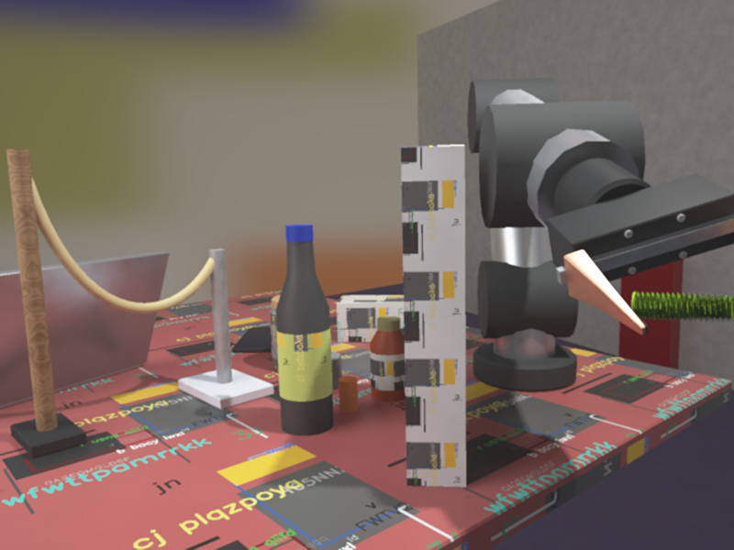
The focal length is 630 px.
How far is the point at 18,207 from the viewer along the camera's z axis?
65.6 centimetres

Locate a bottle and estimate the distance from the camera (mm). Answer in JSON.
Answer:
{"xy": [387, 361], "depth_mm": 790}

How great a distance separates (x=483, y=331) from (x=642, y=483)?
1905mm

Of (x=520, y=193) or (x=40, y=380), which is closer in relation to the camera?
(x=520, y=193)

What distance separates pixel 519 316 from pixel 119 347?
575 millimetres

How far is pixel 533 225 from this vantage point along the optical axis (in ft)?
1.789

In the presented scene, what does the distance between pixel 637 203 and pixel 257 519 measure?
1.263 ft

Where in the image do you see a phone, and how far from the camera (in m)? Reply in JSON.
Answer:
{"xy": [254, 341], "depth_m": 1.090}

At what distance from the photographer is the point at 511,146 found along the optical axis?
0.502 meters

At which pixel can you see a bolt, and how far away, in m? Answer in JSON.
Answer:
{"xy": [682, 306], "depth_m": 0.336}

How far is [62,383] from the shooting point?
0.871 meters

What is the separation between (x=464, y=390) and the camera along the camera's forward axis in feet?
1.829

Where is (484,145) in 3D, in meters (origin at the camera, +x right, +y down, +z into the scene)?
(0.106, -0.116, 0.564)

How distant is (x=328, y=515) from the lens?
53.0 cm

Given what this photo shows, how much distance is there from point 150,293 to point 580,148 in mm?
670

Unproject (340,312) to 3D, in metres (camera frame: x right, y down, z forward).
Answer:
(-0.045, 0.064, 1.094)

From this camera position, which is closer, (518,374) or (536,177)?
(536,177)

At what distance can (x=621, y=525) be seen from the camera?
2107 mm

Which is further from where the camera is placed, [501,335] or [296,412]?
[501,335]

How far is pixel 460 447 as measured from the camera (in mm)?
566
